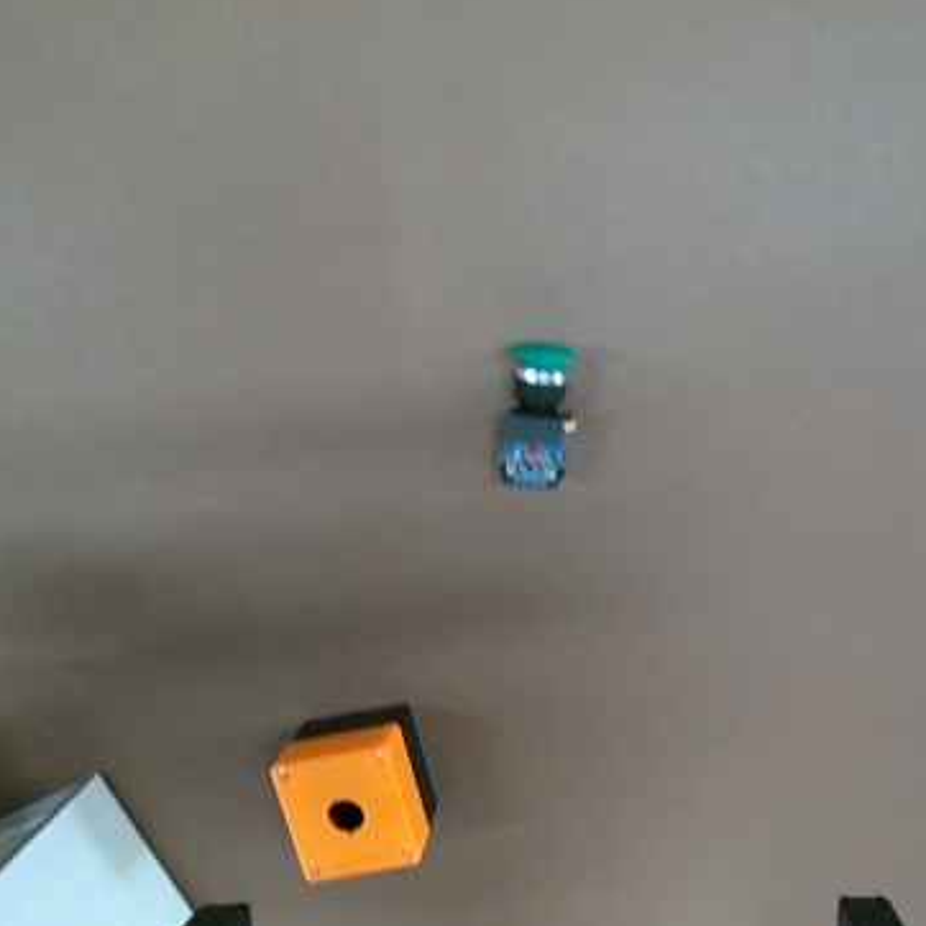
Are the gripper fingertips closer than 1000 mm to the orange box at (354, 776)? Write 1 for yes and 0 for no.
1
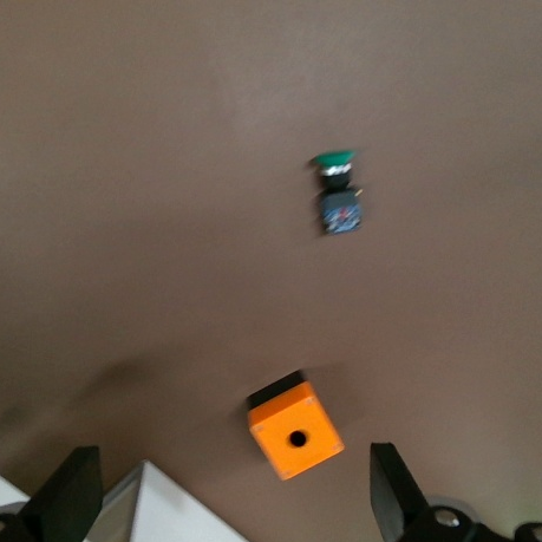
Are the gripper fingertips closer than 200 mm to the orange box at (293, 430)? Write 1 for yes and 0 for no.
0
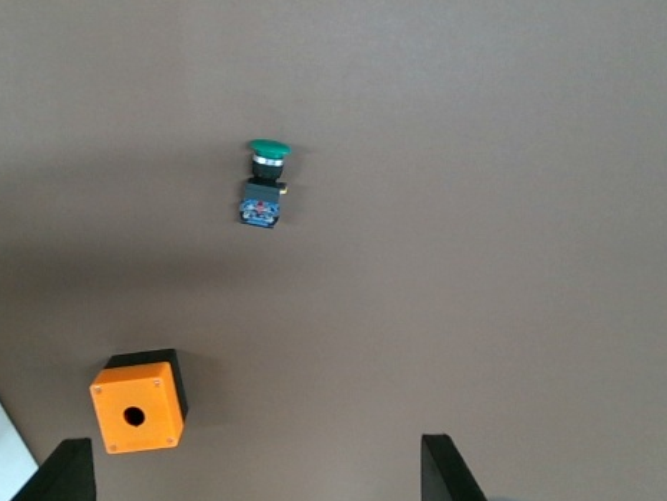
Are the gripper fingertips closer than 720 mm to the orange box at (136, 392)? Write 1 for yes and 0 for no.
1
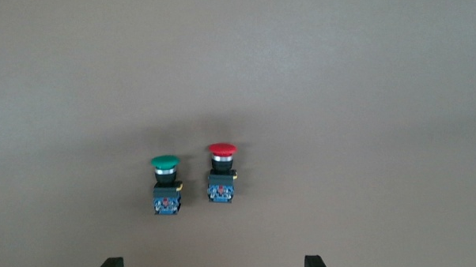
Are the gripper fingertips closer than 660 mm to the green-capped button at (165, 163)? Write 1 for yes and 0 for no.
1
